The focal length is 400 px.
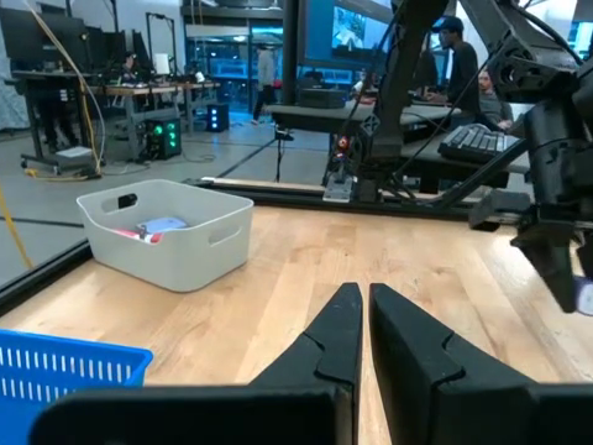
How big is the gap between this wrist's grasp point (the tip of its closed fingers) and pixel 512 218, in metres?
0.294

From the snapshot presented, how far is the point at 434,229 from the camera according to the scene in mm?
688

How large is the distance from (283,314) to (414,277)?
0.192m

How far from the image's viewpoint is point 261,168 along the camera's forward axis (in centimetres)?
354.0

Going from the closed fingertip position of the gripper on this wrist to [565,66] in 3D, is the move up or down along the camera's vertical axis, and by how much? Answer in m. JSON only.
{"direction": "up", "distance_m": 0.176}

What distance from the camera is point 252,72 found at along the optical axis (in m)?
4.312

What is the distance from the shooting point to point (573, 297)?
331 millimetres

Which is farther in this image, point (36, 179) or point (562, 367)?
point (36, 179)

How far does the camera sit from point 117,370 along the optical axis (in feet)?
0.896

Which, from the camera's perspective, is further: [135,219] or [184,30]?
[184,30]

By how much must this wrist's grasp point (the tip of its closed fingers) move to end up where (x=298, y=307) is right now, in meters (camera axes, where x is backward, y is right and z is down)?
(-0.342, -0.016, 0.075)

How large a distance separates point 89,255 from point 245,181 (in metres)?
0.401

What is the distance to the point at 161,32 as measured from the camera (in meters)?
4.184

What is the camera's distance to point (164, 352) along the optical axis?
0.373 meters

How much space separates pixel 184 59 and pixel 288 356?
188.52 inches

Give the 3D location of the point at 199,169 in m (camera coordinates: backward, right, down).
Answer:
(-3.612, -0.850, -0.463)

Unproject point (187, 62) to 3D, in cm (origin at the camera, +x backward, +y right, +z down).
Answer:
(-435.3, -115.6, -170.3)

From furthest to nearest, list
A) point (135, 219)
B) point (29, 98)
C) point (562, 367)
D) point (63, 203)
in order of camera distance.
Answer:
point (29, 98), point (63, 203), point (135, 219), point (562, 367)

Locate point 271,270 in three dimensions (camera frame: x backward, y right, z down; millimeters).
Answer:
(-529, -32, 62)

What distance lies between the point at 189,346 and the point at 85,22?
13.343 ft

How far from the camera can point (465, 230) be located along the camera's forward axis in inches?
26.99

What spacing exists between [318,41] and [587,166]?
95.0 cm

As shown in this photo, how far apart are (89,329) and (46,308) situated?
0.071 meters

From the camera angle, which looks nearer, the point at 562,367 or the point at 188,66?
the point at 562,367

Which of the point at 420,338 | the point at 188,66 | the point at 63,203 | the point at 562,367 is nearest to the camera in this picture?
the point at 420,338

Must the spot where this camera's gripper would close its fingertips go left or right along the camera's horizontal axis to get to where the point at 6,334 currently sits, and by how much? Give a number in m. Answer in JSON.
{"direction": "left", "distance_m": 0.222}

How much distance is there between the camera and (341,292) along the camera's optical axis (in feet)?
0.321
